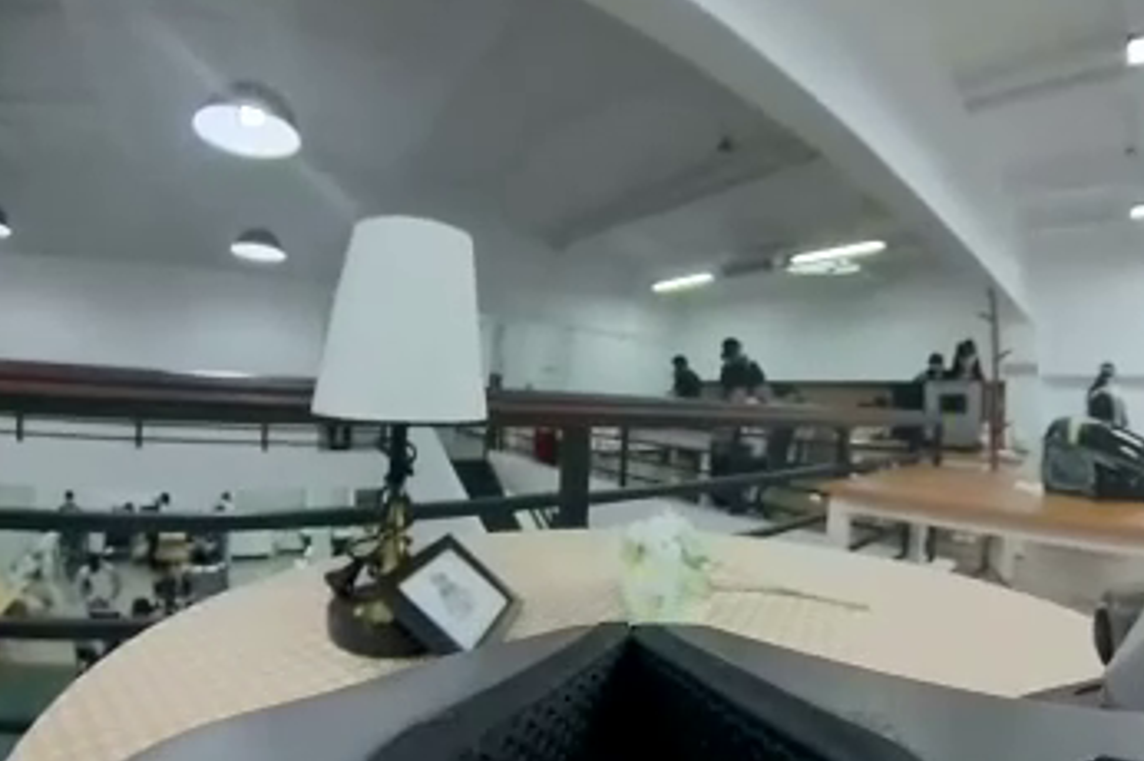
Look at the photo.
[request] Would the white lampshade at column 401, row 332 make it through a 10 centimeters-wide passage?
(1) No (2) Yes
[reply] 1
